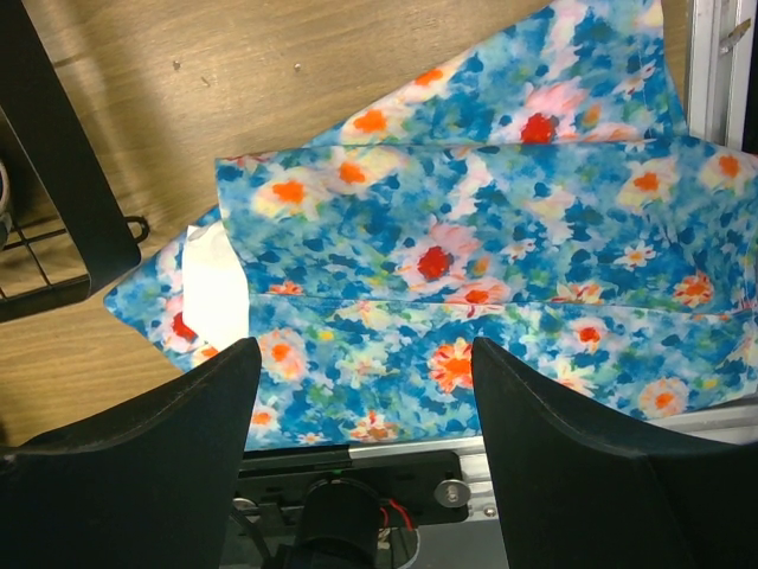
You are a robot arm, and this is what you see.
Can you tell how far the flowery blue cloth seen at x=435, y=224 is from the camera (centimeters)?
27.7
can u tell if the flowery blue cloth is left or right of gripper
right
